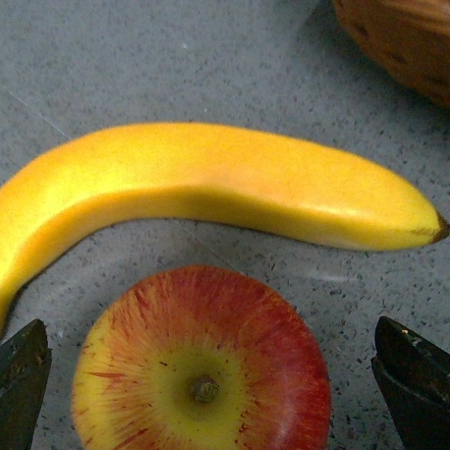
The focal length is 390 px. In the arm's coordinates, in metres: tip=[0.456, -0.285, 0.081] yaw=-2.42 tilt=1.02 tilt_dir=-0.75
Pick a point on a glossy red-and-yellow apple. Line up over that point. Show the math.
Glossy red-and-yellow apple: pixel (201, 373)
Where the gripper would land: (201, 324)
Offset right in the image ≈ -0.001 m
Offset up in the image ≈ -0.013 m
Image right, in the arm's axes = (cos(yaw), sin(yaw)) = (cos(-2.42), sin(-2.42)) = (-0.751, -0.661)
Image up, in the arm's axes = (-sin(yaw), cos(yaw)) = (0.661, -0.751)
Move = offset right · image right + offset up · image up = -0.001 · (-0.751, -0.661) + (-0.013) · (0.661, -0.751) = (-0.008, 0.010) m
Target = tip + move = (0.456, -0.285) + (-0.008, 0.010) = (0.448, -0.275) m
Distance to move = √((-0.008)² + 0.010²) = 0.013 m
Already lined up (within 0.02 m)? 0.013 < 0.02, so yes
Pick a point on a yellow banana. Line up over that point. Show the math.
Yellow banana: pixel (276, 184)
Where the gripper would land: (201, 324)
Offset right in the image ≈ 0.028 m
Offset up in the image ≈ 0.061 m
Image right, in the arm's axes = (cos(yaw), sin(yaw)) = (cos(-2.42), sin(-2.42)) = (-0.751, -0.661)
Image up, in the arm's axes = (-sin(yaw), cos(yaw)) = (0.661, -0.751)
Move = offset right · image right + offset up · image up = 0.028 · (-0.751, -0.661) + 0.061 · (0.661, -0.751) = (0.019, -0.064) m
Target = tip + move = (0.456, -0.285) + (0.019, -0.064) = (0.475, -0.349) m
Distance to move = √(0.019² + (-0.064)²) = 0.067 m
Already lined up (within 0.02 m)? 0.067 ≥ 0.02, so no
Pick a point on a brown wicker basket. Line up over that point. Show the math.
Brown wicker basket: pixel (426, 41)
Where the gripper would land: (201, 324)
Offset right in the image ≈ 0.084 m
Offset up in the image ≈ 0.103 m
Image right, in the arm's axes = (cos(yaw), sin(yaw)) = (cos(-2.42), sin(-2.42)) = (-0.751, -0.661)
Image up, in the arm's axes = (-sin(yaw), cos(yaw)) = (0.661, -0.751)
Move = offset right · image right + offset up · image up = 0.084 · (-0.751, -0.661) + 0.103 · (0.661, -0.751) = (0.005, -0.133) m
Target = tip + move = (0.456, -0.285) + (0.005, -0.133) = (0.461, -0.418) m
Distance to move = √(0.005² + (-0.133)²) = 0.133 m
Already lined up (within 0.02 m)? 0.133 ≥ 0.02, so no
